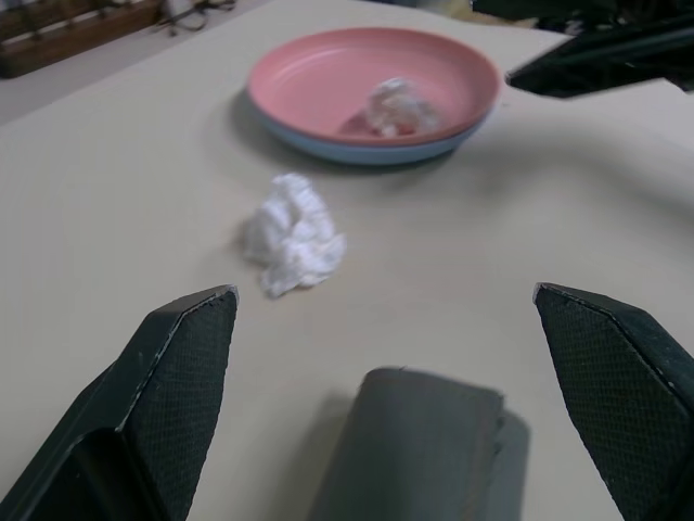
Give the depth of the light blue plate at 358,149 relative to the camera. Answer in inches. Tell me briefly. From the lens, the light blue plate at 358,149 is about 10.7in away.
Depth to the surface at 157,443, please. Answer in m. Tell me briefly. Looking through the camera, the surface at 157,443 is about 0.062m away.
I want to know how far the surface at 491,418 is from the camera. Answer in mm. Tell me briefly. Along the camera's viewing axis, the surface at 491,418 is 135mm out.
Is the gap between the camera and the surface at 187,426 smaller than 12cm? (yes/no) Yes.
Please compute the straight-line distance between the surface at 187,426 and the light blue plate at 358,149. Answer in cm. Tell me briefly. Between the surface at 187,426 and the light blue plate at 358,149, the distance is 22.8cm.
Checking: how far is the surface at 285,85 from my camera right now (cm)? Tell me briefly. The surface at 285,85 sits 34.9cm from the camera.
